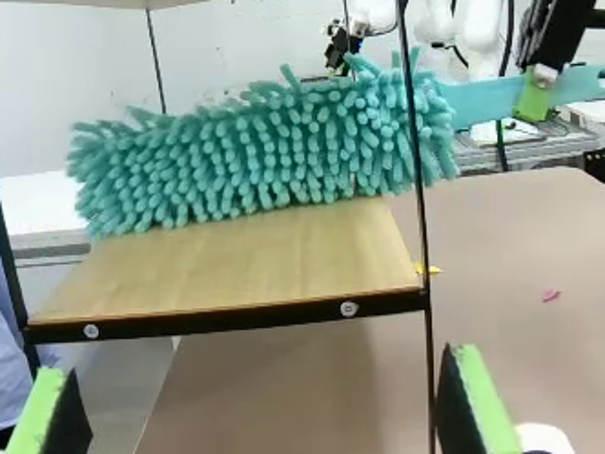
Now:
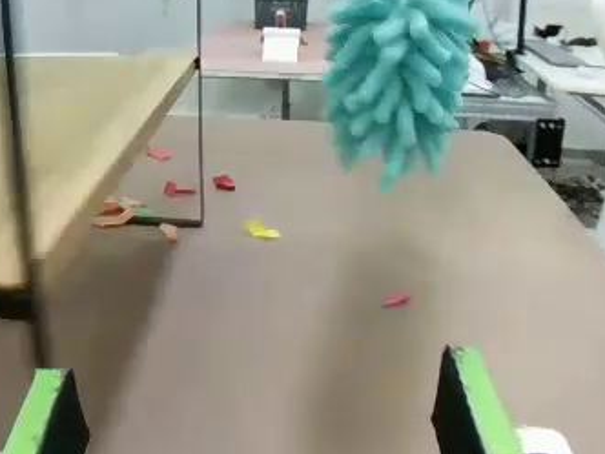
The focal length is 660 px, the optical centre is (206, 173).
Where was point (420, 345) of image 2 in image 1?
[577, 325]
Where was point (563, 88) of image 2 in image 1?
[599, 120]
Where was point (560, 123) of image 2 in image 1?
[604, 152]
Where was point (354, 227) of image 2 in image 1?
[490, 256]
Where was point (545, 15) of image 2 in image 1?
hidden
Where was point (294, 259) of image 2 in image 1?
[457, 287]
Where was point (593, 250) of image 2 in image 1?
out of view
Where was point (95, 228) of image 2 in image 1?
hidden
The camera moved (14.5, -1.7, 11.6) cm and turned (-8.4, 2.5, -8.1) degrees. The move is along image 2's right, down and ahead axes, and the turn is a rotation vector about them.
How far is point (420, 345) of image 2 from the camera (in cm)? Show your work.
In image 1: (577, 325)
Lens distortion: too large to triangulate
Depth ≈ 43.6 cm
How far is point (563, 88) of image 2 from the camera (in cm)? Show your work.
In image 1: (599, 120)
Lens distortion: too large to triangulate
Depth ≈ 169.2 cm
